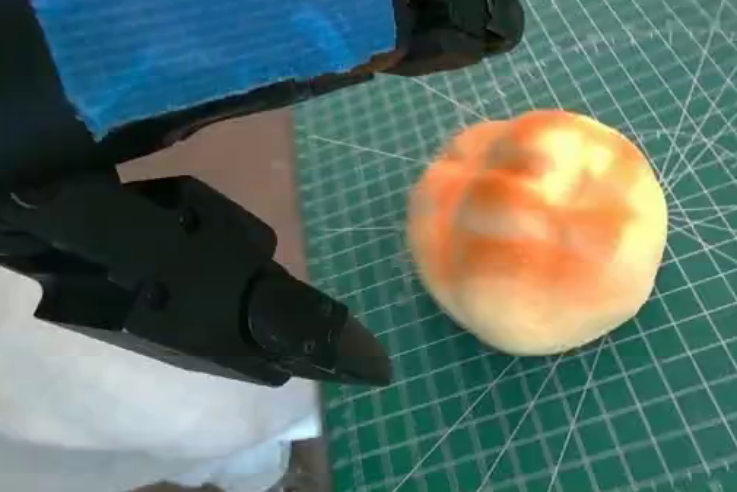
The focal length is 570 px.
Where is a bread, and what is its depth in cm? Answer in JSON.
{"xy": [536, 227], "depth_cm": 14.0}
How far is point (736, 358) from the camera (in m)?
0.153
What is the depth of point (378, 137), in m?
0.237
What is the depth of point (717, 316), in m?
0.160
